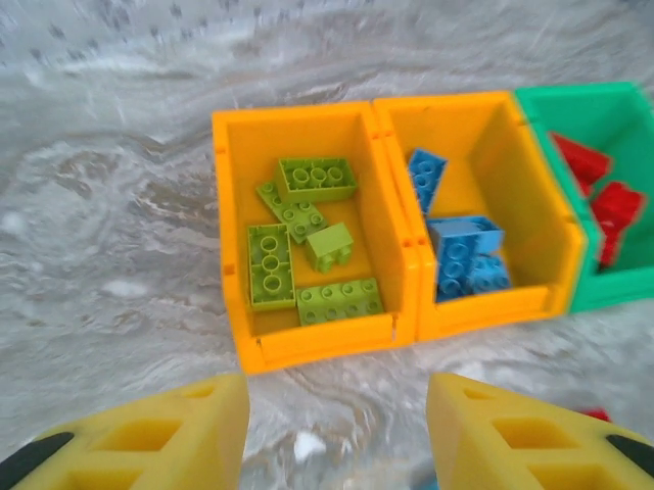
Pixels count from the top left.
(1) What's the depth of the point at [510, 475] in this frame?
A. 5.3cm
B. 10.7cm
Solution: A
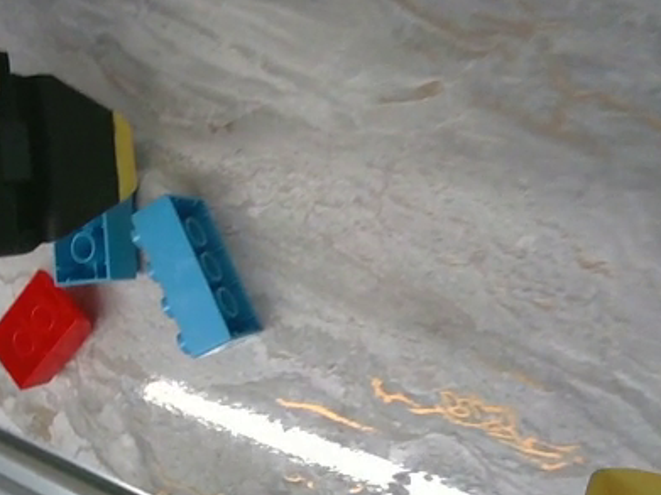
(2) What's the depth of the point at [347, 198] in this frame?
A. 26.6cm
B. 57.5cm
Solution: A
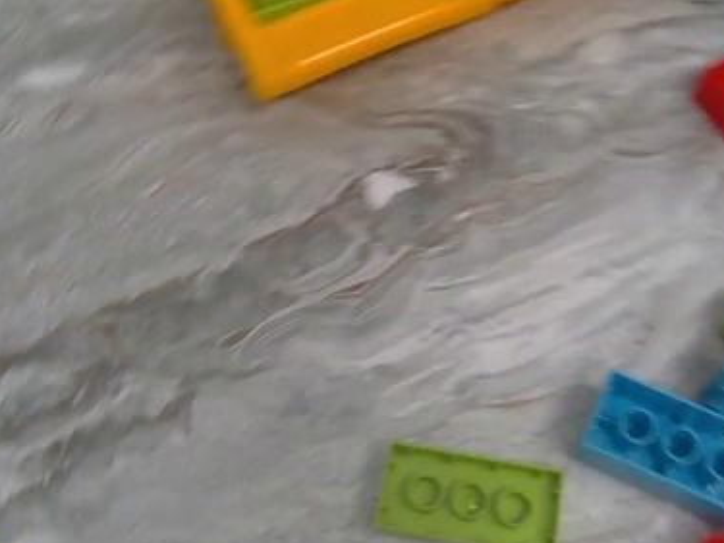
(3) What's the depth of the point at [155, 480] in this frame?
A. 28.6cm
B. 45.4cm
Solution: A
